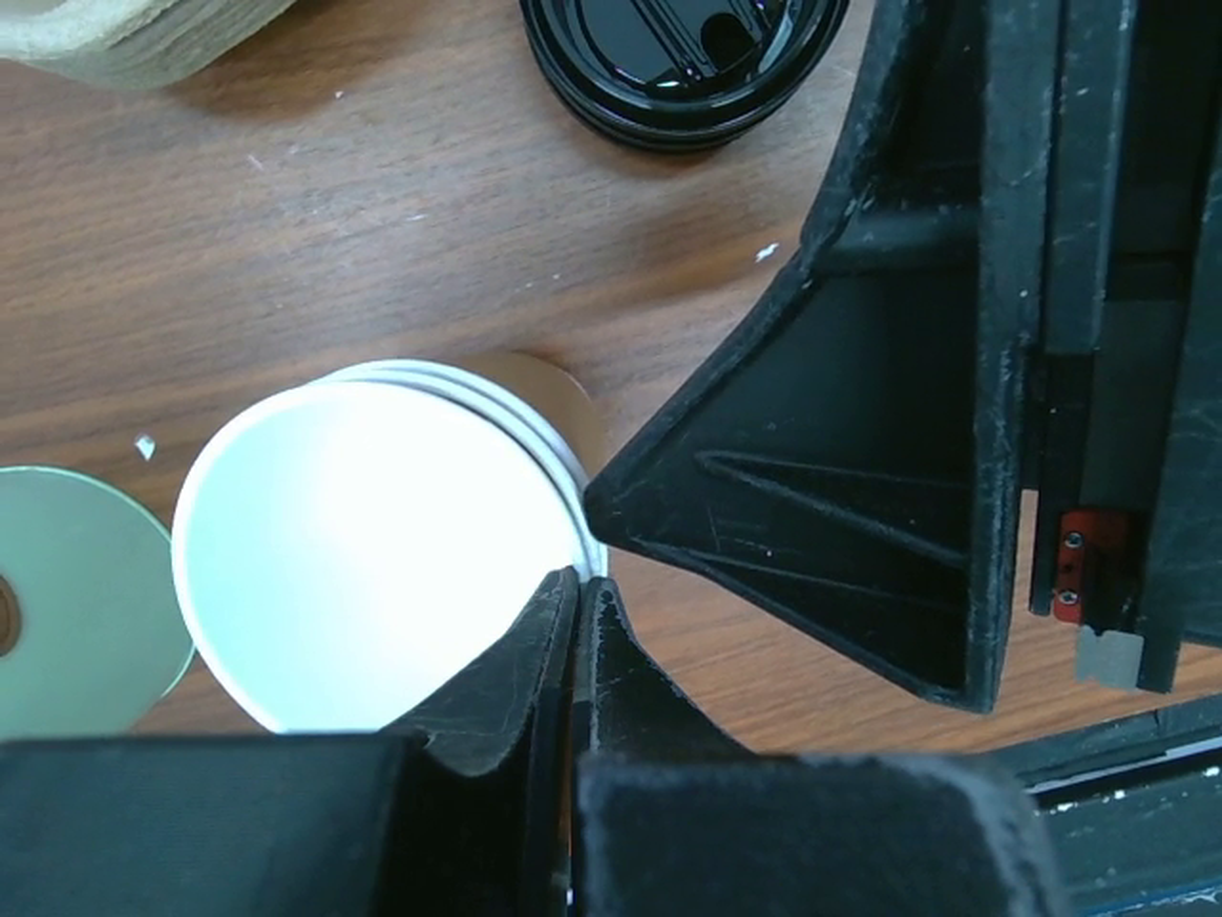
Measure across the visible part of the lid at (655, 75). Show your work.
True size: about 7.2 cm
Edges: (545, 75), (804, 75)
Apparent size = 804 - 545 = 259 px
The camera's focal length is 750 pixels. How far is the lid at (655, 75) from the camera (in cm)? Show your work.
Distance = focal length * true size / apparent size = 750 * 7.2 / 259 = 20.8 cm
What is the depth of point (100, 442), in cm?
26.6
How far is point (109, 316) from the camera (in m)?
0.254
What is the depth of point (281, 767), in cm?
3.3
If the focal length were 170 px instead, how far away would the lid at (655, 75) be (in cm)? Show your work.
Distance = focal length * true size / apparent size = 170 * 7.2 / 259 = 4.7 cm
